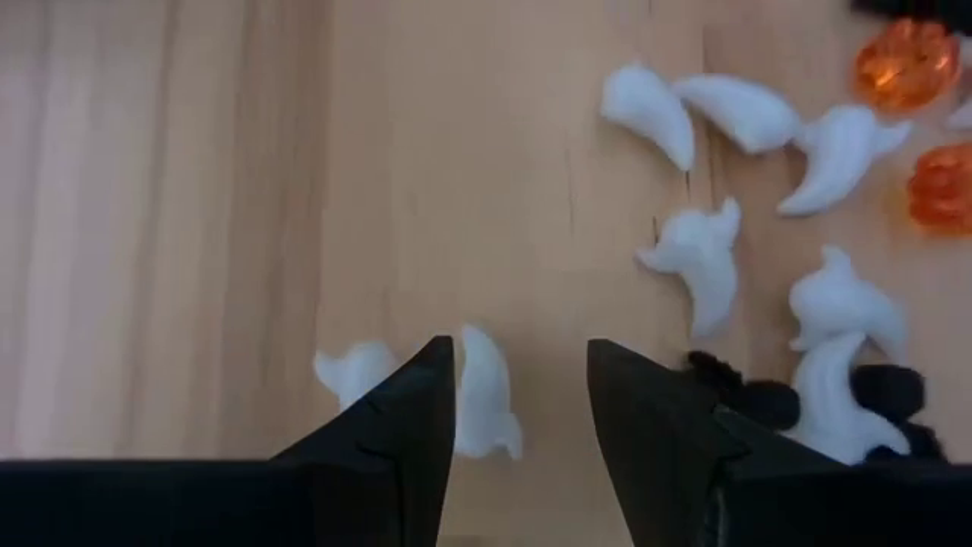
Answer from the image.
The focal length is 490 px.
Q: If a laser dot intended for the orange pumpkin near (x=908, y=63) fell on the white ghost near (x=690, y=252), would the dot be off to the left or right of where it should be?
A: left
Q: Say the white ghost is blown leftward. Does it drift toward the middle or the edge of the image?
A: the middle
Q: The orange pumpkin would fall on which page of a book spread, right or left, if the image is printed as-is?
A: right
